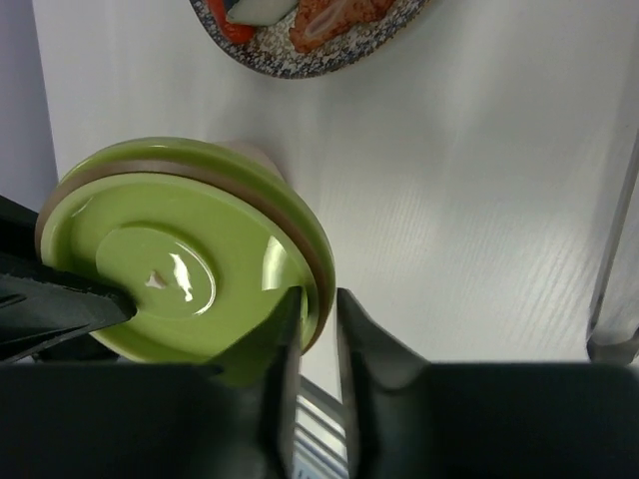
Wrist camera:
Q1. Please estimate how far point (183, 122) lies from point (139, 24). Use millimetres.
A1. Around 108 millimeters

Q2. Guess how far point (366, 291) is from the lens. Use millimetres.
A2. Around 313 millimeters

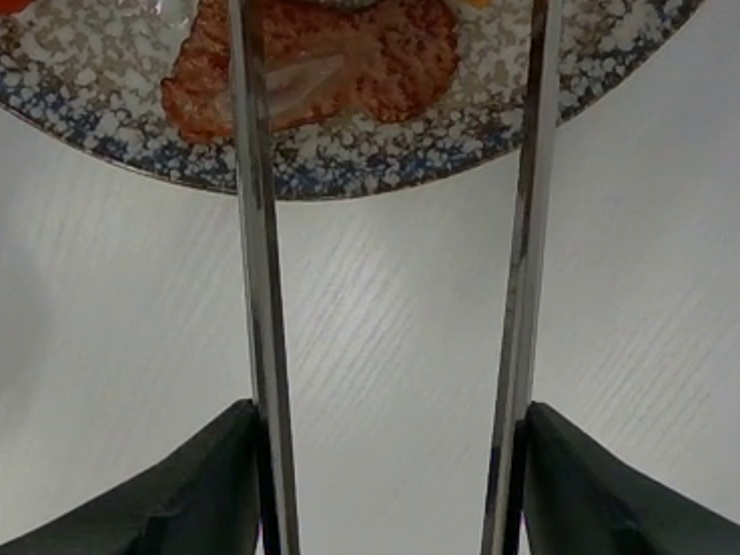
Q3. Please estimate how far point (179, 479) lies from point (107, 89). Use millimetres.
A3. Around 152 millimeters

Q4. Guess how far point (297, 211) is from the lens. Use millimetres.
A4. Around 246 millimeters

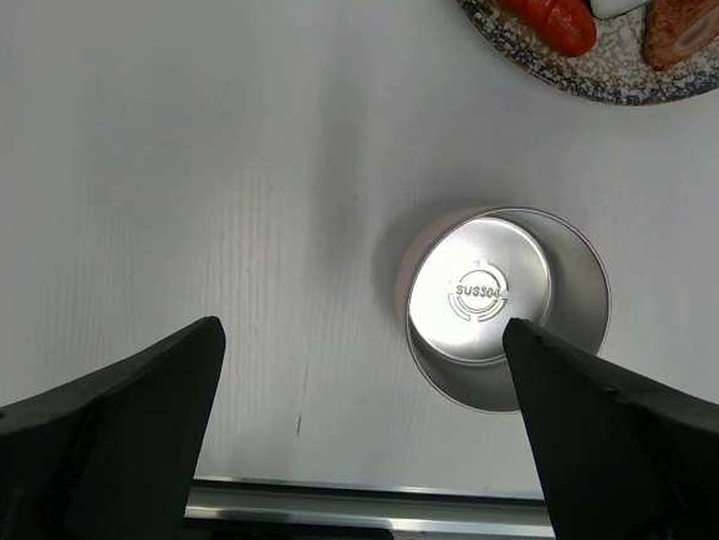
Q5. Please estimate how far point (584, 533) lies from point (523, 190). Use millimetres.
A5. Around 246 millimeters

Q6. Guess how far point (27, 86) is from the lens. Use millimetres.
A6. Around 288 millimeters

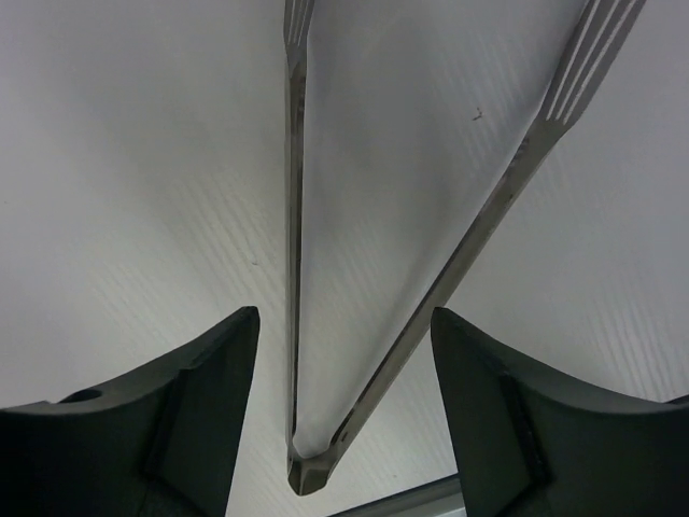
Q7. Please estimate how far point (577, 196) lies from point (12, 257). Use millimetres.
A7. Around 263 millimeters

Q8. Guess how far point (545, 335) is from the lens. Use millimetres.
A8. Around 211 millimeters

